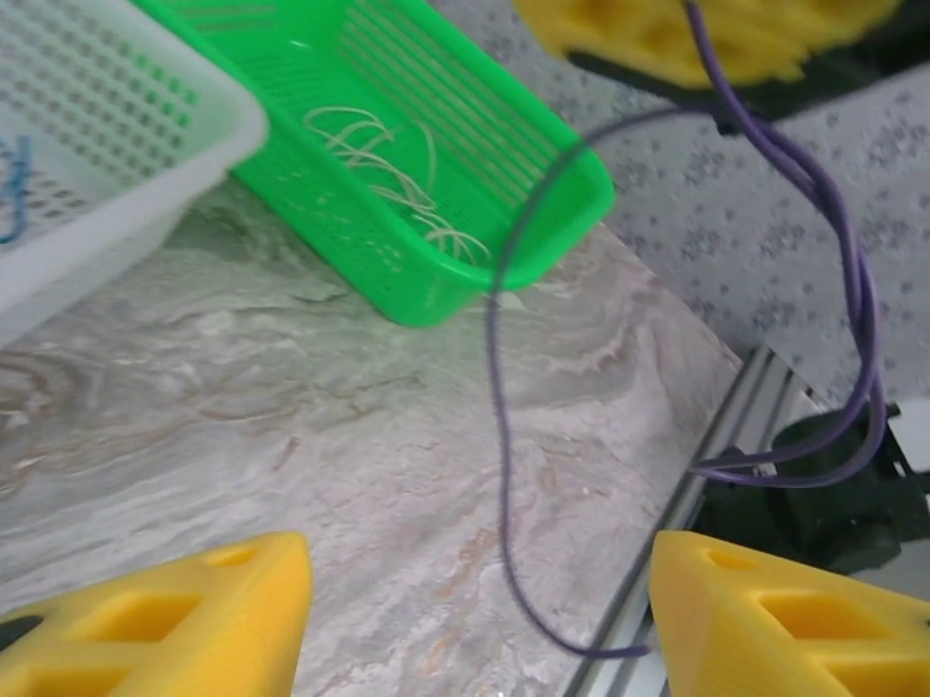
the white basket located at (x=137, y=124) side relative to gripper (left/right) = left
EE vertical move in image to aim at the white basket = up
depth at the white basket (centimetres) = 32
